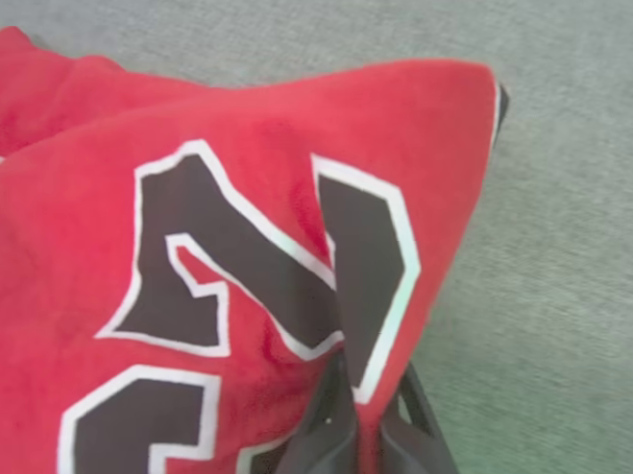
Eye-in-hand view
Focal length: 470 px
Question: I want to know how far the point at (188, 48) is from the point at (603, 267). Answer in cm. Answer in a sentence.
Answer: The distance of the point at (188, 48) from the point at (603, 267) is about 16.3 centimeters.

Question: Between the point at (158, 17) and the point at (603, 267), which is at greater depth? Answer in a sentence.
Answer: Between the point at (158, 17) and the point at (603, 267), the more distant from the lens is the point at (158, 17).

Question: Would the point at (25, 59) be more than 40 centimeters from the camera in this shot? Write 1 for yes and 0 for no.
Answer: 0

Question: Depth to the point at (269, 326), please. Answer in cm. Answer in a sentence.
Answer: The point at (269, 326) has a depth from the camera of 10.2 centimeters.

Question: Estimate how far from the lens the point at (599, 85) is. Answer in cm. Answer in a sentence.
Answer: The z-distance from the camera to the point at (599, 85) is 16.6 centimeters.

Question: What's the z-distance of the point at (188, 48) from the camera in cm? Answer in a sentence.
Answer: The point at (188, 48) is at a depth of 18.4 centimeters.

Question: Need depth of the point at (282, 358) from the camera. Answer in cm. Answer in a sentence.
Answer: From the viewpoint of this photo, the point at (282, 358) is 10.1 centimeters away.

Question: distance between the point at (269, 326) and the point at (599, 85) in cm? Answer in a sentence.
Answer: The point at (599, 85) lies at a distance from the point at (269, 326) of about 14.9 centimeters.

